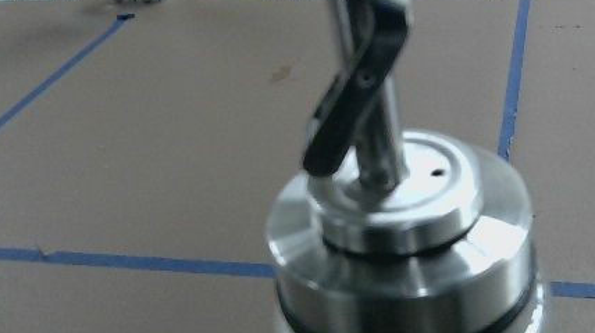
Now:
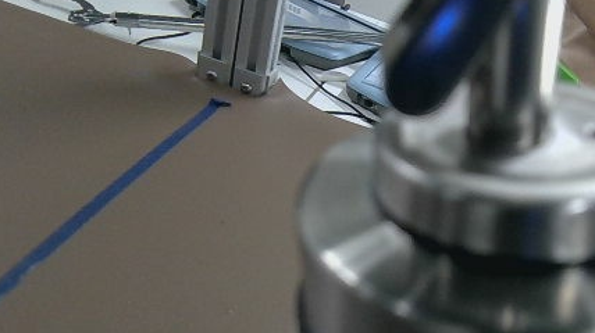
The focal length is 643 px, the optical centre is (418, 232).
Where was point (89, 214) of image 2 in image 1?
[7, 119]
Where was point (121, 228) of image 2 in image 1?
[29, 121]
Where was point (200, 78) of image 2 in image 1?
[111, 3]
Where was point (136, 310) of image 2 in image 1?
[32, 167]
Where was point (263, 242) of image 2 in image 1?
[142, 101]
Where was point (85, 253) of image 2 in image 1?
out of view
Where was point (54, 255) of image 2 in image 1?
out of view
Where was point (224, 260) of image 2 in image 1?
[107, 121]
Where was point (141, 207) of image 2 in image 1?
[47, 104]
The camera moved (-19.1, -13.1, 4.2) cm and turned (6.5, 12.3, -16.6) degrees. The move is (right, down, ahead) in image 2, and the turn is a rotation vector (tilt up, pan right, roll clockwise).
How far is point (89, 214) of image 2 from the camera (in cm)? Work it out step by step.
Same point in image 1: (7, 119)
Lens distortion: small
With the camera's turn undone = (7, 119) rotated by (-6.5, -12.3, 16.6) degrees = (-154, 29)
Disparity in x = -154 - 89 = -243 px
Pixels from centre = -154 - 418 = -572 px
Depth = (focal length * move right - pixels from centre * move ahead) / disparity = (643 * (-19.1) - (-572) * 4.2) / (-243) = (-12281.3 - (-2402.4)) / (-243) = -9878.9 / (-243) = 40.7 cm
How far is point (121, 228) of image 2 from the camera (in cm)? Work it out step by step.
Same point in image 1: (29, 121)
Lens distortion: small
With the camera's turn undone = (29, 121) rotated by (-6.5, -12.3, 16.6) degrees = (-128, 40)
Disparity in x = -128 - 121 = -249 px
Pixels from centre = -128 - 418 = -546 px
Depth = (focal length * move right - pixels from centre * move ahead) / disparity = (643 * (-19.1) - (-546) * 4.2) / (-249) = (-12281.3 - (-2293.2)) / (-249) = -9988.1 / (-249) = 40.1 cm
